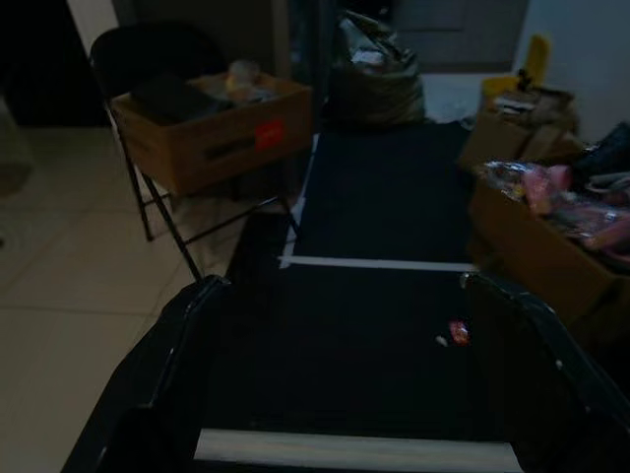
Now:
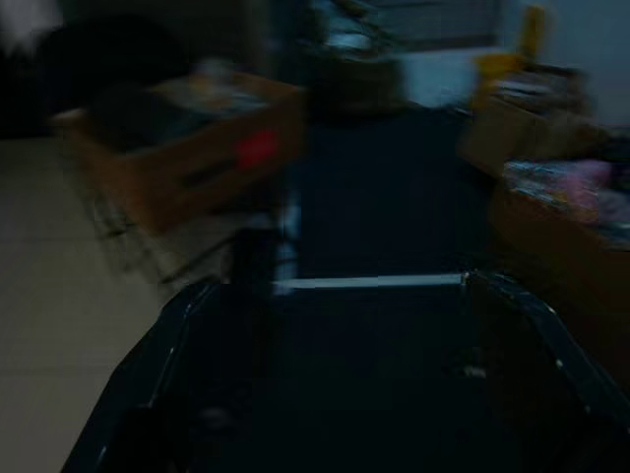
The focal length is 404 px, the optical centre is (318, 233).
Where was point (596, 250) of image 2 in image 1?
[546, 237]
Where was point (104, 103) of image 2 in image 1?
[149, 89]
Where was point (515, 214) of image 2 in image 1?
[487, 207]
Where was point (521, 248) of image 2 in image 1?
[491, 238]
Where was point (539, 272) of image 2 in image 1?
[504, 258]
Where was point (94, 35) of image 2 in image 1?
[146, 36]
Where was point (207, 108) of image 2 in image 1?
[230, 98]
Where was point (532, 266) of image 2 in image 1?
[499, 254]
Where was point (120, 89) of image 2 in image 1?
[163, 78]
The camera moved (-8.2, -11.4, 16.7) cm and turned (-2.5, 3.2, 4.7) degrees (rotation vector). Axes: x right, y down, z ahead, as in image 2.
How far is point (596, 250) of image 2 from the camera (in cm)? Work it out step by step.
Same point in image 1: (546, 237)
Lens distortion: small
With the camera's turn undone = (546, 237) rotated by (2.5, -3.2, -4.7) degrees = (516, 202)
Shift in x = 516 - 596 = -80 px
Pixels from centre = 516 - 318 = 198 px
Depth = (focal length * move right - pixels from centre * move ahead) / shift = (404 * (-8.2) - 198 * 16.7) / (-80) = (-3312.8 - 3306.6) / (-80) = -6619.4 / (-80) = 82.7 cm
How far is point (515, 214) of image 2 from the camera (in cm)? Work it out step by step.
Same point in image 1: (487, 207)
Lens distortion: small
With the camera's turn undone = (487, 207) rotated by (2.5, -3.2, -4.7) degrees = (458, 177)
Shift in x = 458 - 515 = -57 px
Pixels from centre = 458 - 318 = 140 px
Depth = (focal length * move right - pixels from centre * move ahead) / shift = (404 * (-8.2) - 140 * 16.7) / (-57) = (-3312.8 - 2338) / (-57) = -5650.8 / (-57) = 99.1 cm
